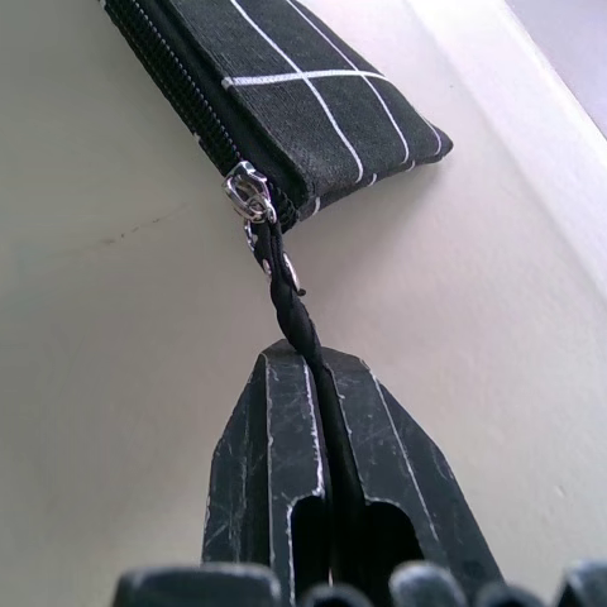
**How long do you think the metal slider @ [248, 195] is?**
13 millimeters, roughly.

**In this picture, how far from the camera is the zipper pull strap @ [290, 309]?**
It's about 89 millimeters away.

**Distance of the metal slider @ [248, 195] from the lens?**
Maybe 100 millimeters.

